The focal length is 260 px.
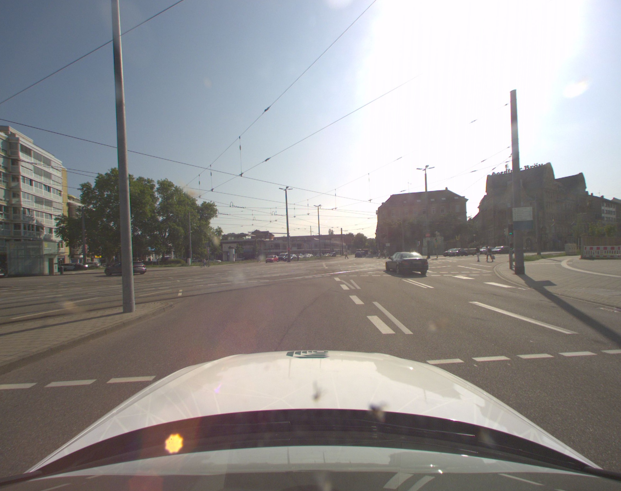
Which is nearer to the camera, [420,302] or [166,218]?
[420,302]

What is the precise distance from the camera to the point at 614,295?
8.24 meters

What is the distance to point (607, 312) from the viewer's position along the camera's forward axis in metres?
6.36

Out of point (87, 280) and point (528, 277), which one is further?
point (87, 280)

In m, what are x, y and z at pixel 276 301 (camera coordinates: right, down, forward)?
(-1.13, 1.83, 8.36)

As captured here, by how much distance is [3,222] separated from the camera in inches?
1596

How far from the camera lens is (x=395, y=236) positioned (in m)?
75.1

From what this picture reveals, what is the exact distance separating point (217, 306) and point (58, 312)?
456 centimetres

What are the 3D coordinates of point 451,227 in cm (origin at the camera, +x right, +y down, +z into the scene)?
(3900, -490, 7237)

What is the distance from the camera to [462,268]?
20028 mm

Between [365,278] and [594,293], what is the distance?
860 centimetres

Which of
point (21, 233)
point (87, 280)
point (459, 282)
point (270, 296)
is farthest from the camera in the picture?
point (21, 233)

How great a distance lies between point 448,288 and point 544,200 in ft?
319

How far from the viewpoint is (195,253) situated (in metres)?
69.0

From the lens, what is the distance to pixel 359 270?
766 inches

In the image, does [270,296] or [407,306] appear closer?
[407,306]

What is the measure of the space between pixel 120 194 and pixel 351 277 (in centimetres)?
1178

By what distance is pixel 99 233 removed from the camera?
48.9 metres

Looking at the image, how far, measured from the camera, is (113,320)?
18.5 feet

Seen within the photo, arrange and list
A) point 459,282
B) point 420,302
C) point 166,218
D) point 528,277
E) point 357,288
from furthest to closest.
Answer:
point 166,218, point 528,277, point 459,282, point 357,288, point 420,302

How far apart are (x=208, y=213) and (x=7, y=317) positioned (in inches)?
2581

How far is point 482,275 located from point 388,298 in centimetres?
940

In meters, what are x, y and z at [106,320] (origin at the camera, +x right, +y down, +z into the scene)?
(-4.62, 1.67, 5.62)
